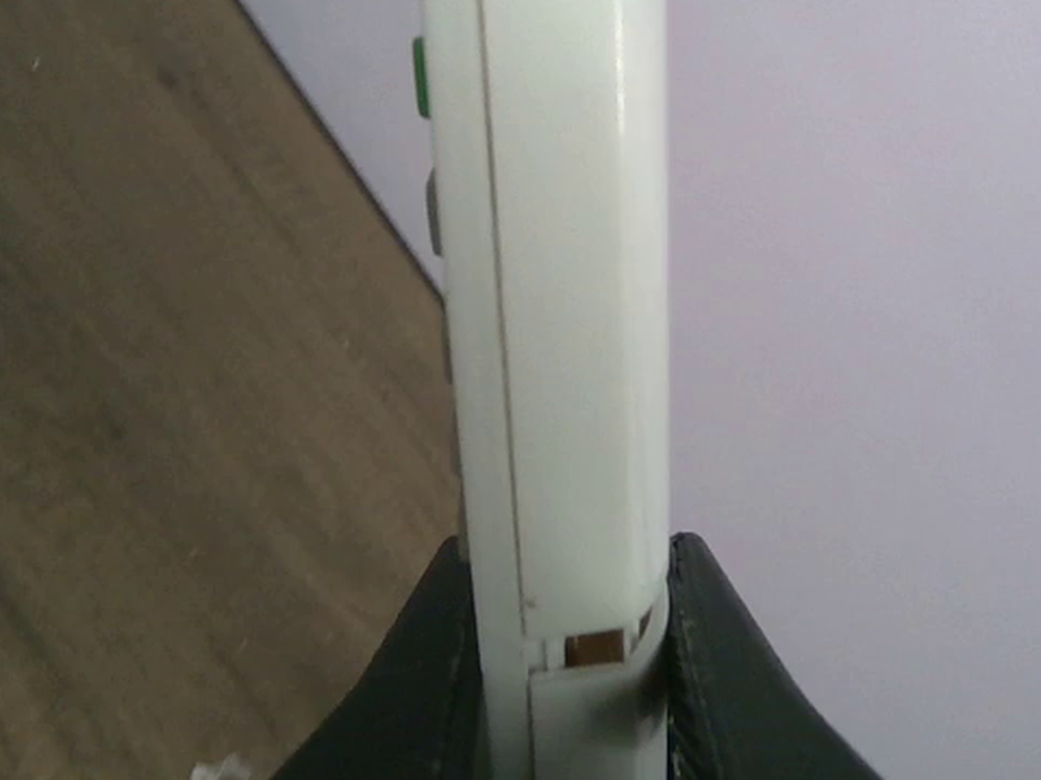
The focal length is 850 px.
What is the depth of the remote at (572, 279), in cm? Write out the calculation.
True size ≈ 1.7 cm
Endpoints: (443, 281), (667, 278)
Size in pixels = √((667 - 443)² + (281 - 278)²) = 224 px
Depth = focal length · true size / size in pixels = 850 · 1.7 / 224 = 6.5 cm
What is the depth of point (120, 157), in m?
0.355
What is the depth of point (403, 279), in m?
0.502
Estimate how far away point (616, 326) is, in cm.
6.4
